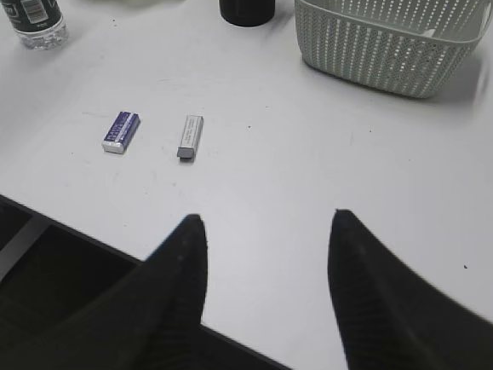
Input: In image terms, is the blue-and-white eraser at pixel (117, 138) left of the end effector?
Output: Yes.
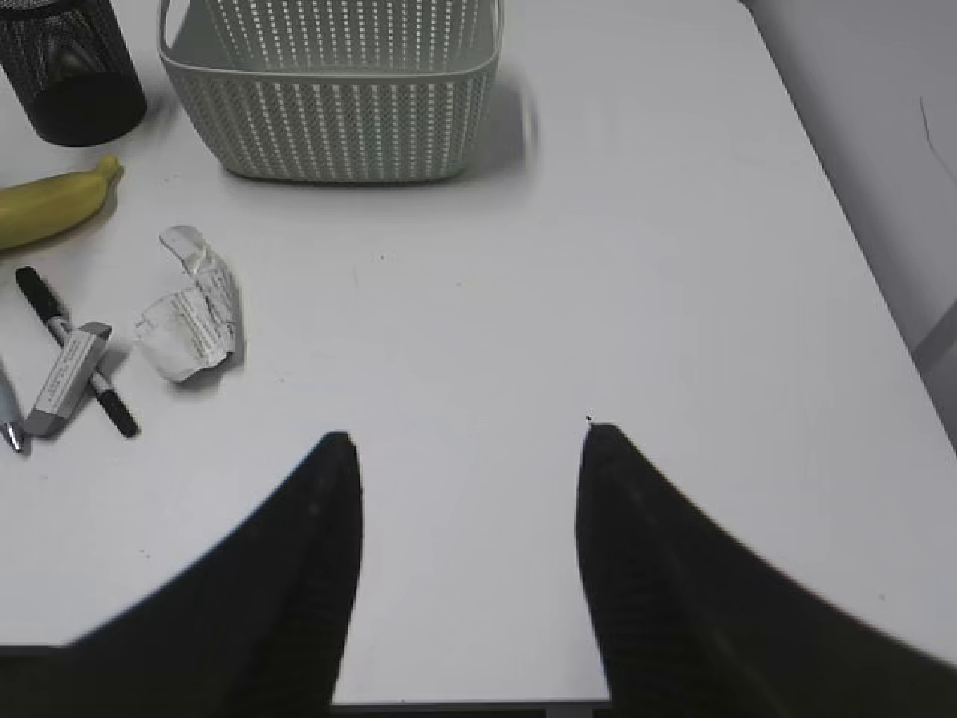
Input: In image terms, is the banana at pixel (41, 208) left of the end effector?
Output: Yes.
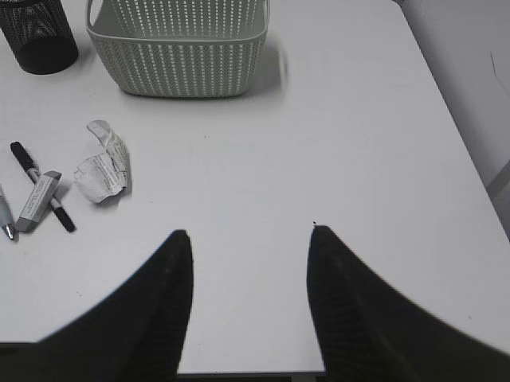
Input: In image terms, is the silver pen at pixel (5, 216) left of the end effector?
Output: Yes.
